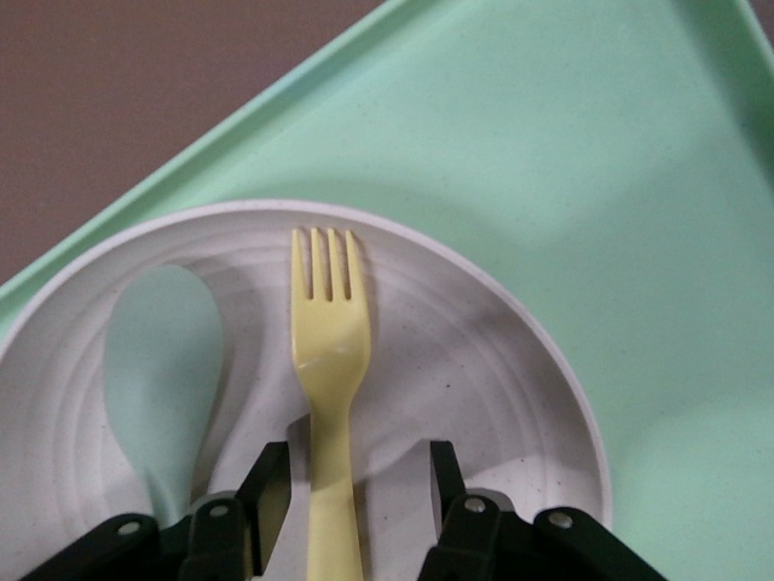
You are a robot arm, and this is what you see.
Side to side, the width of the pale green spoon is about thirty-three millimetres.
